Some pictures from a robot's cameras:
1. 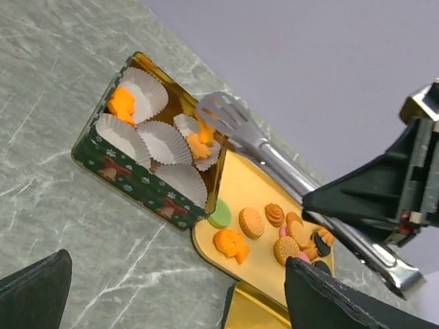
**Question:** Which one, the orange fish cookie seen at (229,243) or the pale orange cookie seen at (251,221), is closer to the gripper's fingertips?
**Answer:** The orange fish cookie.

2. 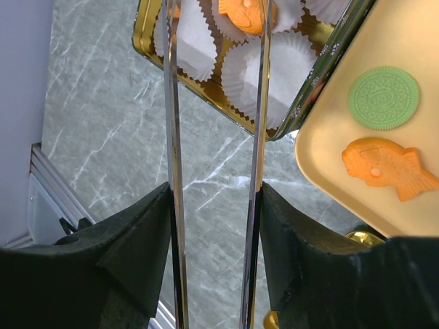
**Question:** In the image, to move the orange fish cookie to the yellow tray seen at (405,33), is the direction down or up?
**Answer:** Up.

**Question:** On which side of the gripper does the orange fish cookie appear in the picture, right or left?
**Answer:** Right.

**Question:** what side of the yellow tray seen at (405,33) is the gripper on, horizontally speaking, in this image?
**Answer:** Left.

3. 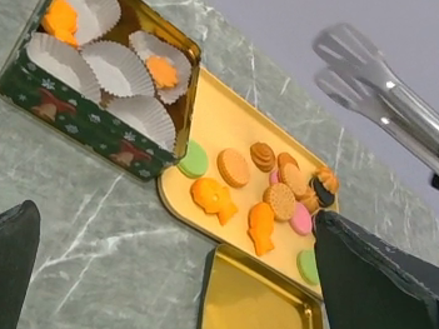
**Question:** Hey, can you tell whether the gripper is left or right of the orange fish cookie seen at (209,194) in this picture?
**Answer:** Left.

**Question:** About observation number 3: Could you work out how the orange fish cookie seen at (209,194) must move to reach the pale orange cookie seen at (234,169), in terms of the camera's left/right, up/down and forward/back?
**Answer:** Right 31 millimetres / up 25 millimetres / forward 57 millimetres.

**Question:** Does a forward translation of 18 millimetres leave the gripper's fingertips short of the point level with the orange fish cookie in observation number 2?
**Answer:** Yes.

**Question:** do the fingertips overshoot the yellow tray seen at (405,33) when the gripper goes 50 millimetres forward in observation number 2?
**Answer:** No.

